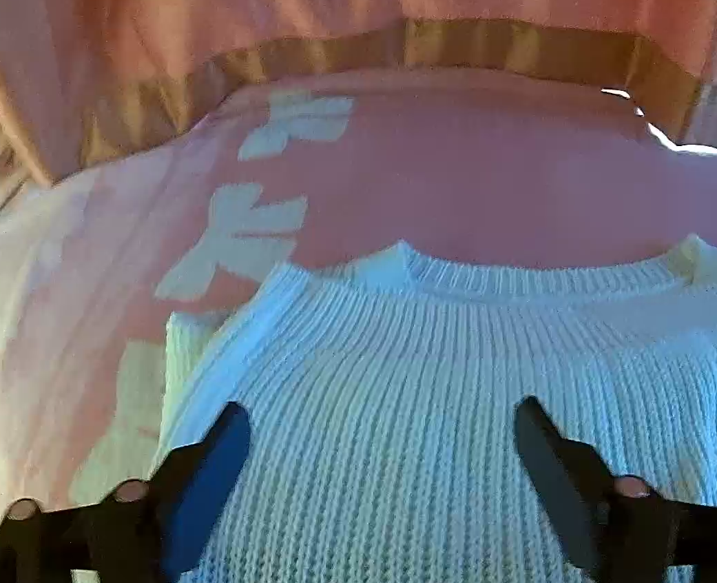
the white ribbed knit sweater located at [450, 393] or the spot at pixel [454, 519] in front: spot at pixel [454, 519]
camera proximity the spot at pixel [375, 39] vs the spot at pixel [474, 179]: spot at pixel [474, 179]
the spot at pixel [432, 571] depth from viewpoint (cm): 12
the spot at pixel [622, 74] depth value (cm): 32
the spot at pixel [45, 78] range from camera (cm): 25
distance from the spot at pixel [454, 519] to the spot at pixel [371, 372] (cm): 7
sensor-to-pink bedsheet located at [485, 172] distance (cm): 29
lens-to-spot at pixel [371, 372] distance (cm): 18
